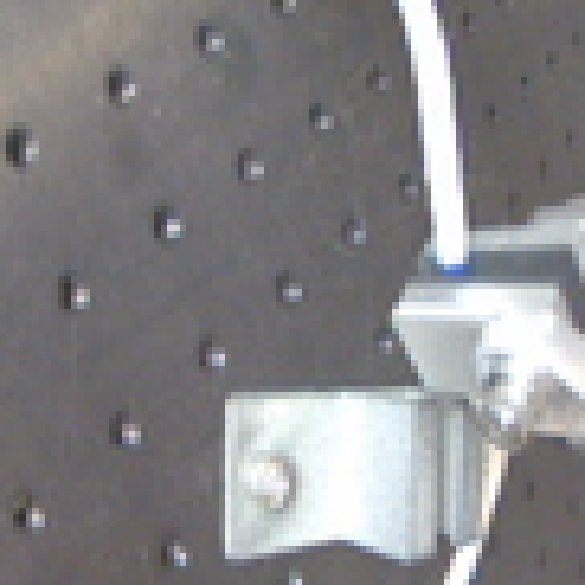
Q1. Quick one: depth of the spot at 562,118?
A. 155 mm
B. 252 mm
C. 668 mm
D. 410 mm
A1. B

Q2. Which has more distance from the camera: the spot at 472,131 or the spot at 221,80?
A. the spot at 221,80
B. the spot at 472,131
A2. B

Q3. how far the spot at 472,131 from the spot at 151,498
A. 136 mm
B. 82 mm
A3. A

